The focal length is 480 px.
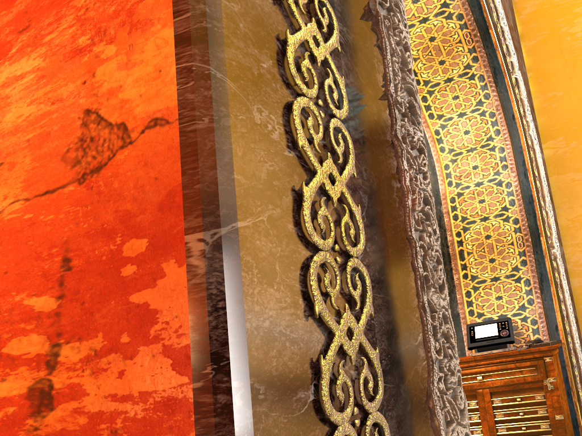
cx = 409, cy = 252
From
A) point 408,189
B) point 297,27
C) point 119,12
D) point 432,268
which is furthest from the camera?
point 432,268

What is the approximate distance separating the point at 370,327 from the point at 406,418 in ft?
0.85

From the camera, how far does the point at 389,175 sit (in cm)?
141

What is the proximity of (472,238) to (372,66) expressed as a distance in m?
3.76

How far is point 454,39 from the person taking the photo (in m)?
4.58

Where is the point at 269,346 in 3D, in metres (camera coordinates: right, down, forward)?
(-0.22, 0.15, 0.79)

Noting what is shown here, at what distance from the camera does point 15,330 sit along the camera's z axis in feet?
2.94

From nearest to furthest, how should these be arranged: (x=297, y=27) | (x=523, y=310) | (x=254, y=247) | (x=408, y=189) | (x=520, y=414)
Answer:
(x=254, y=247)
(x=297, y=27)
(x=408, y=189)
(x=520, y=414)
(x=523, y=310)

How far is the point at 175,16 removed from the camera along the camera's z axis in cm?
82

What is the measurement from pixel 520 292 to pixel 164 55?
14.4 ft

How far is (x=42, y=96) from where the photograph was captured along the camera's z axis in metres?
0.95

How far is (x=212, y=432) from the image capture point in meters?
0.69

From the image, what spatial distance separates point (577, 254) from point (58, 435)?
256 inches

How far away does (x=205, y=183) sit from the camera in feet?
2.50

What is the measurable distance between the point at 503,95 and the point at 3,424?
4.75 meters

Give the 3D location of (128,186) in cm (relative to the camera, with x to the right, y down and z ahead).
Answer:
(-47, -11, 82)

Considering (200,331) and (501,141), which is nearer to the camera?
(200,331)

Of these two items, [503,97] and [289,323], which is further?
[503,97]

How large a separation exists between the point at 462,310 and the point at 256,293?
4.39 metres

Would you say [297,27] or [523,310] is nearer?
[297,27]

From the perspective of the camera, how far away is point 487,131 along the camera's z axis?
5.10m

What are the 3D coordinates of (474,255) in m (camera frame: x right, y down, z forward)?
(0.71, 0.03, 5.08)

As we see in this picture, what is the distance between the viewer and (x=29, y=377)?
2.83 feet
